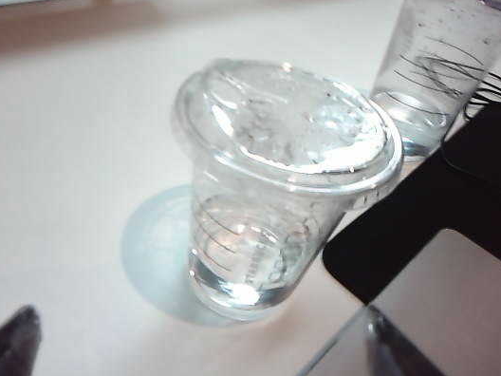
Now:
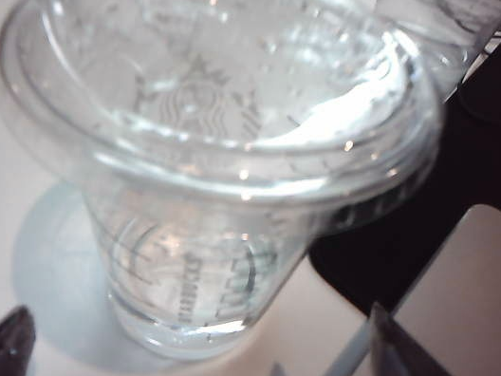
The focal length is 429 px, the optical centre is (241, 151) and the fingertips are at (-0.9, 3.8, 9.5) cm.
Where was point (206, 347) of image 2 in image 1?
[253, 313]
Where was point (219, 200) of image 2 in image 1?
[276, 189]
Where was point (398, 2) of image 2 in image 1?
[393, 78]
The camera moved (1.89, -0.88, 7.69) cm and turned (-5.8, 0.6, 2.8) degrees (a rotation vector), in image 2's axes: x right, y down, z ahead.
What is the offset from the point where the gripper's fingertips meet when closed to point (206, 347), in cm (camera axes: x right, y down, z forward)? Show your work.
In image 1: (253, 313)
Lens distortion: small
With the camera's turn undone = (253, 313) rotated by (5.8, -0.6, -2.8) degrees = (255, 264)
Shift in y = 264 - 347 = -83 px
Pixels from centre = 264 - 151 = 113 px
Depth = (focal length * move down - pixels from centre * move ahead) / shift = (429 * (-0.88) - 113 * 7.69) / (-83) = (-377.52 - 868.97) / (-83) = -1246.49 / (-83) = 15.0 cm
Right of the camera = (x - centre x) * depth / focal length = (206 - 241) * 15.0 / 429 = -1.2 cm
Down from the camera = (y - centre y) * depth / focal length = (347 - 151) * 15.0 / 429 = 6.9 cm
From the fingertips = (right, down, depth) - fingertips = (-1.2, 6.9, 15.0) - (-0.9, 3.8, 9.5) = (-0.3, 3.1, 5.5) cm
Between the fingers? no
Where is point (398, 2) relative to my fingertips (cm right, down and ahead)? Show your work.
In image 1: (393, 78)
Lens distortion: small
With the camera's turn undone = (393, 78) rotated by (5.8, -0.6, -2.8) degrees = (387, 25)
Shift in y = 25 - 2 = 23 px
Pixels from centre = 25 - 151 = -126 px
Depth = (focal length * move down - pixels from centre * move ahead) / shift = (429 * (-0.88) - (-126) * 7.69) / 23 = (-377.52 - (-968.94)) / 23 = 591.42 / 23 = 25.7 cm
Right of the camera: about 9.3 cm
Down from the camera: about -8.8 cm
From the fingertips = (right, down, depth) - fingertips = (9.3, -8.8, 25.7) - (-0.9, 3.8, 9.5) = (10.2, -12.6, 16.2) cm
Between the fingers? no
